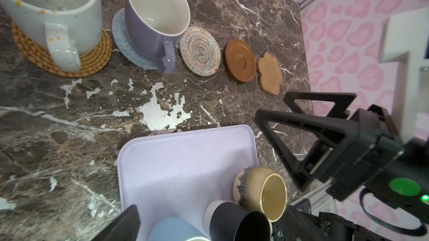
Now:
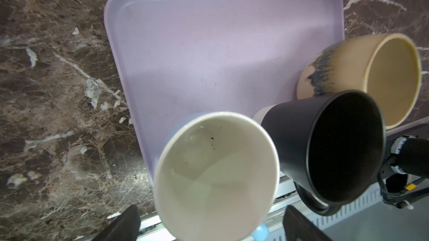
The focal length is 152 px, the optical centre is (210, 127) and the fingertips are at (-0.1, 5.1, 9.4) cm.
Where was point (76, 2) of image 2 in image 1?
[97, 144]
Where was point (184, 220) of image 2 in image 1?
out of view
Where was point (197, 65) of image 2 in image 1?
[171, 177]
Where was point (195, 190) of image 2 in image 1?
out of view
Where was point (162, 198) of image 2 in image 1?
out of view
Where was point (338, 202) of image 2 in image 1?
out of view
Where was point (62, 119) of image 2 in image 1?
[63, 230]
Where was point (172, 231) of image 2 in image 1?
out of view
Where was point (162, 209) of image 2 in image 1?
out of view
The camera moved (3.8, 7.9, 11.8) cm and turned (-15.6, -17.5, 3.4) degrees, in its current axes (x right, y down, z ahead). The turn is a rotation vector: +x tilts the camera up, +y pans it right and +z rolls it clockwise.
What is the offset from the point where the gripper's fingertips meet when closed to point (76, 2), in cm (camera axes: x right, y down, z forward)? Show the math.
In image 1: (97, 144)
Lens distortion: small, but non-square pixels can throw off triangulation
Depth by eye: about 15.0 cm
Right of the camera: about -13.2 cm
Down from the camera: about -11.6 cm
Offset = (right, down, depth) - fingertips = (-13.2, -11.6, 15.0) - (-0.1, 5.1, 9.4) = (-13.1, -16.7, 5.6) cm
Would closing now pinch that exact spot? no
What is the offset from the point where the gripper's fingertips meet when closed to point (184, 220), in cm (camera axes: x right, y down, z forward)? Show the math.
In image 1: out of view, so can't triangulate
Depth by eye: about 10.2 cm
Right of the camera: about -1.7 cm
Down from the camera: about 5.8 cm
Offset = (right, down, depth) - fingertips = (-1.7, 5.8, 10.2) - (-0.1, 5.1, 9.4) = (-1.6, 0.7, 0.8) cm
Would closing now pinch that exact spot? maybe
